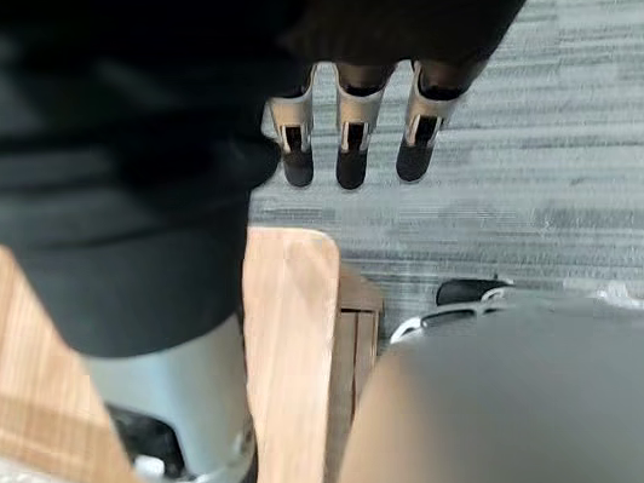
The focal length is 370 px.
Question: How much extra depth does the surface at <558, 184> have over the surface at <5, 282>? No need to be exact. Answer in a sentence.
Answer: The surface at <558, 184> is farther by 387 mm.

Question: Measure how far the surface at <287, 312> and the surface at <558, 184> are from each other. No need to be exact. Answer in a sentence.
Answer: I'd say 624 mm.

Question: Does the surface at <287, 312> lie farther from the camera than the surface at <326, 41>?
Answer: yes

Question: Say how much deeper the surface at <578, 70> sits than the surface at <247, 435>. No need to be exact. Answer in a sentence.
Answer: My estimate is 586 mm.

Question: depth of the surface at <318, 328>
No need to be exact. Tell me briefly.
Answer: Roughly 206 mm.

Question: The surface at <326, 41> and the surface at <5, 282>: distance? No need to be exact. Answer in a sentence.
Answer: I get 309 mm.

